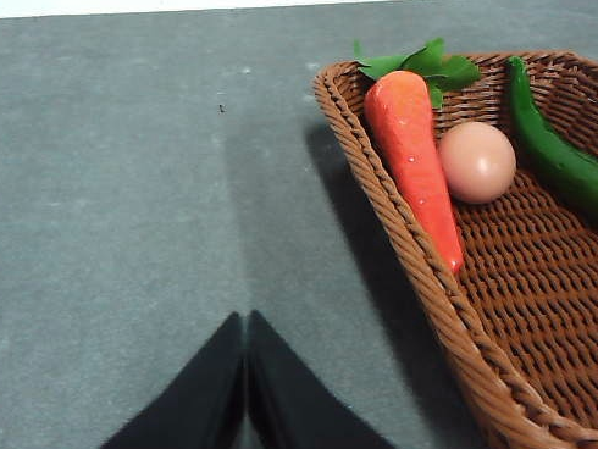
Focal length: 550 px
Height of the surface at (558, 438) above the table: 0.064 m
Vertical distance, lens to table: 0.213 m
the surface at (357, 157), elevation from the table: 0.064 m
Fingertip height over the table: 0.118 m
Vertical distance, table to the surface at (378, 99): 0.062 m
